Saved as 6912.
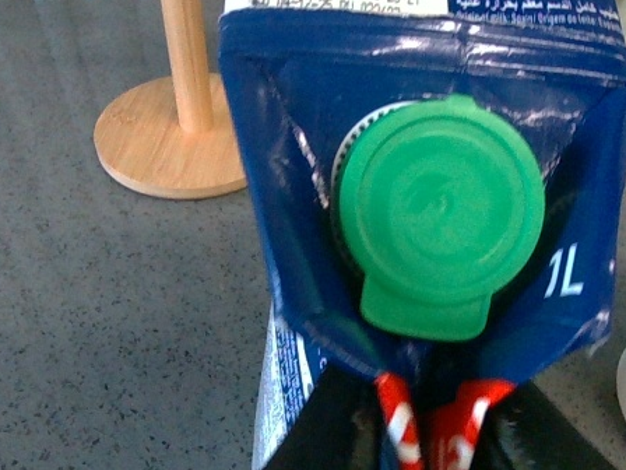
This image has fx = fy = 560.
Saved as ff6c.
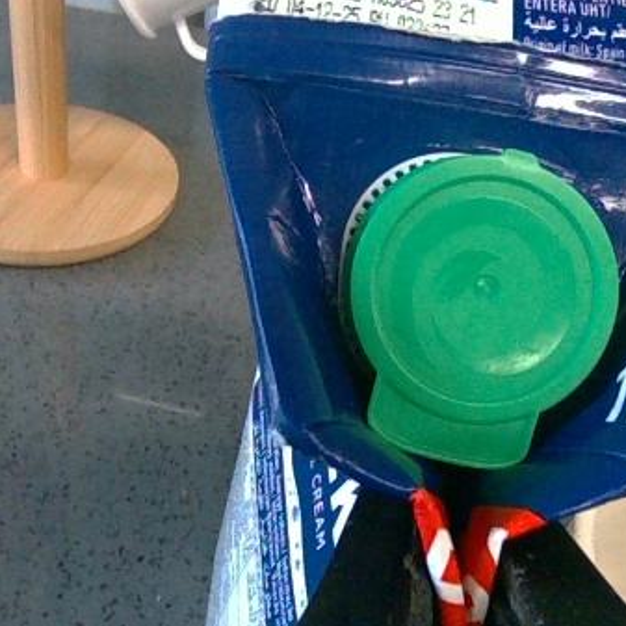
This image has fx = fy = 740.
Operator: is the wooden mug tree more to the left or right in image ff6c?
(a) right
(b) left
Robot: b
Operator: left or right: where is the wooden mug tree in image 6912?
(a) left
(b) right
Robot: a
